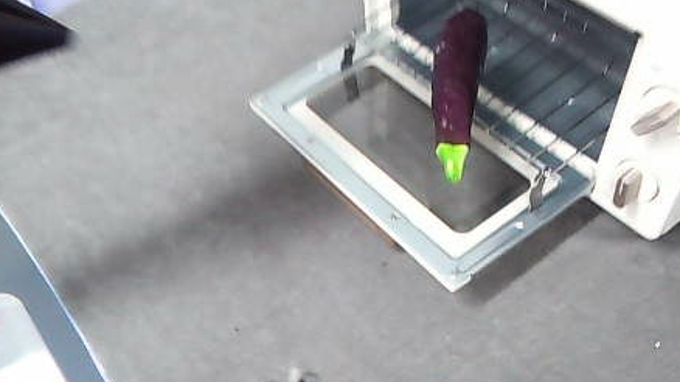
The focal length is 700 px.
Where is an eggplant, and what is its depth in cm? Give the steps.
Pixel: (458, 53)
Endpoints: (432, 90), (475, 97)
Size in the image = sqrt((475 - 432)^2 + (97 - 90)^2) = 44 px
True size ≈ 3.5 cm
Distance = focal length * true size / size in the image = 700 * 3.5 / 44 = 55.7 cm
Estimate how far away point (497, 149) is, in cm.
62.7
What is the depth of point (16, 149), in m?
0.76
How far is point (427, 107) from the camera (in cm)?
71.0
